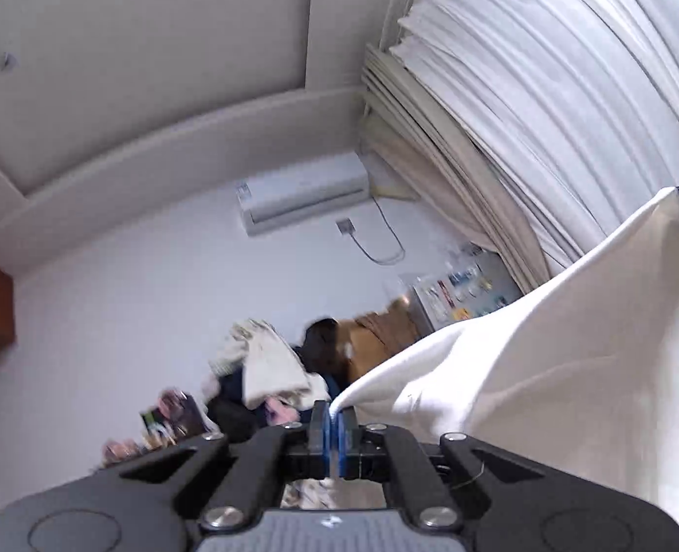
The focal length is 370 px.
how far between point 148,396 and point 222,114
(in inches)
58.1
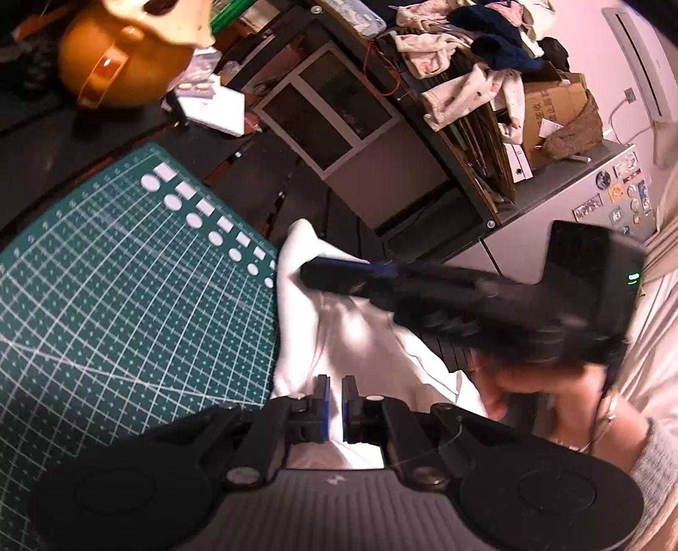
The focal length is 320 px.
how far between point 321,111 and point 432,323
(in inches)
48.7
